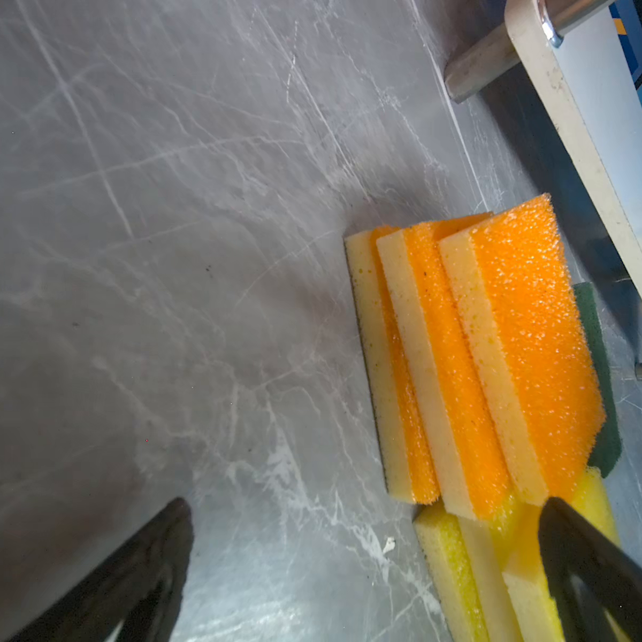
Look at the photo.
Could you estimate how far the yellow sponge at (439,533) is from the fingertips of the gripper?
9.4 centimetres
